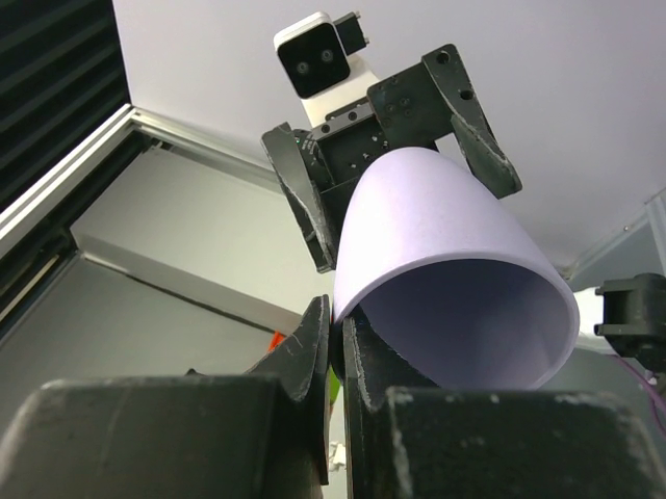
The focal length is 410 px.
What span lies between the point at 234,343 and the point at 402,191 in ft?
8.382

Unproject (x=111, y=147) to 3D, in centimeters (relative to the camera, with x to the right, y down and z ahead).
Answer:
(-42.1, -20.0, 74.4)

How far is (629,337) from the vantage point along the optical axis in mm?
408

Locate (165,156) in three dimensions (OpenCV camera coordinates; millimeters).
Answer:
(-1259, -715, 2924)

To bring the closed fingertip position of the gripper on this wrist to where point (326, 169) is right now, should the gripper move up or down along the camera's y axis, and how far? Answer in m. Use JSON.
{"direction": "up", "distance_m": 0.076}

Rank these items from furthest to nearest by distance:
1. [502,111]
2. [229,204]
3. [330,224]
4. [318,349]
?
[229,204] > [502,111] > [330,224] > [318,349]

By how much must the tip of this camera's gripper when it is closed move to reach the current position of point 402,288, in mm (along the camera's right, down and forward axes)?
(28, -3, 32)

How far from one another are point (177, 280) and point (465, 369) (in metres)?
2.580

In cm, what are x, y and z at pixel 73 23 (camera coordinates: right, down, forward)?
(-135.0, -117.3, 203.8)

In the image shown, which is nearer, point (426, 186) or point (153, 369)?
point (426, 186)

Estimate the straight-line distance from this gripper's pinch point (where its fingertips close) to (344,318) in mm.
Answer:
34

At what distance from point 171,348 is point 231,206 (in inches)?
38.91

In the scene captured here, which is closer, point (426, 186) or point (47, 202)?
point (426, 186)

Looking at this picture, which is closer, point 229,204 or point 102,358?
point 102,358

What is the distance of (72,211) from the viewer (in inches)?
97.60

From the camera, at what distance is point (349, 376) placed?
0.077m

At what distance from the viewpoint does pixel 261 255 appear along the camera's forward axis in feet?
8.412

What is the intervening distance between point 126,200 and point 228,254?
0.773m

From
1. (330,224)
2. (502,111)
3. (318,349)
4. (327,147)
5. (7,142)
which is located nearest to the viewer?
(318,349)

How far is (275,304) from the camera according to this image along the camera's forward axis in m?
2.398

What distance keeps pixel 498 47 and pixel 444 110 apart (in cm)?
36.4

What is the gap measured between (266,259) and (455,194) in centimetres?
247.2

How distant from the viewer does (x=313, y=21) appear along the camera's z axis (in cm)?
26.0

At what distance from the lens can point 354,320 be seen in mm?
113

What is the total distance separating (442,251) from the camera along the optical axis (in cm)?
10.5

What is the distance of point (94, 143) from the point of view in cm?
70.4

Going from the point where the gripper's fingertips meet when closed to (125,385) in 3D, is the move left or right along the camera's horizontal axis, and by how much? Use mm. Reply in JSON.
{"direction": "left", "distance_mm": 17}
